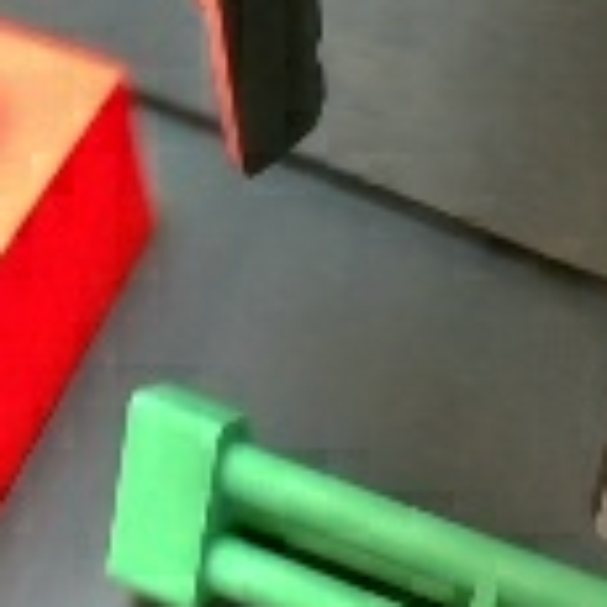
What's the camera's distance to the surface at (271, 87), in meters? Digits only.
0.151
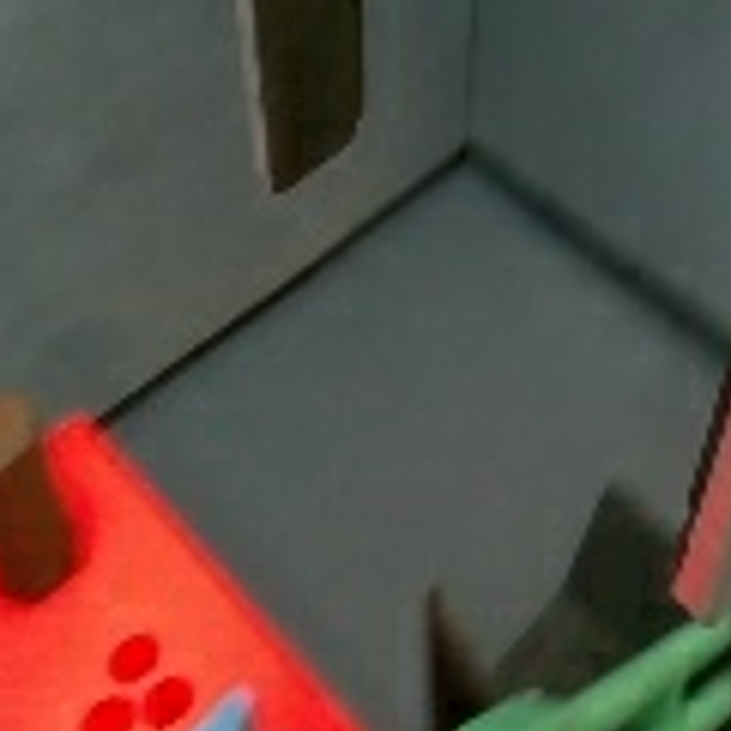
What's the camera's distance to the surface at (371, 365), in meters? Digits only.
0.483
